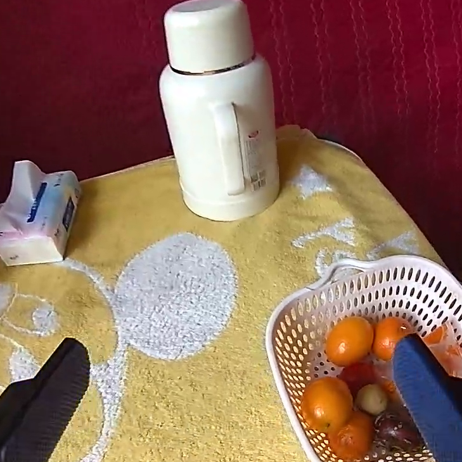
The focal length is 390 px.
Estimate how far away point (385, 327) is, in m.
0.305
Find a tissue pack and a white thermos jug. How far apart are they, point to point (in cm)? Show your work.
Tissue pack: at (30, 227), depth ≈ 42.2 cm
White thermos jug: at (213, 85), depth ≈ 35.6 cm
Offset in the image plane ≈ 26.5 cm
Depth offset = 42.2 - 35.6 = 6.6 cm
Total distance = sqrt(offset in the image plane^2 + depth offset^2) = sqrt(26.5^2 + 6.6^2) = 27.3 cm
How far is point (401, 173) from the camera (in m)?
1.004
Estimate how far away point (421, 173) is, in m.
1.009
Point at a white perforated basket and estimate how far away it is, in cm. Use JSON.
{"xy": [414, 288], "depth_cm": 31.6}
